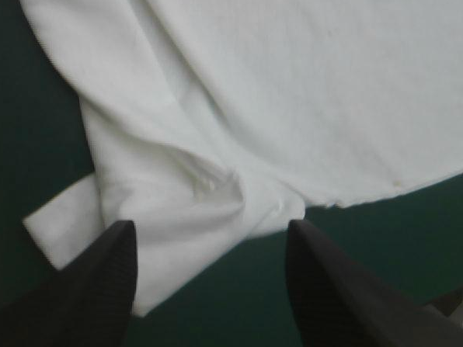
depth from camera for the cloth @ column 246, row 102
Roughly is fine.
Maybe 261 mm.
Say whether the cloth @ column 246, row 102 is left of the gripper. Answer yes or no.
no
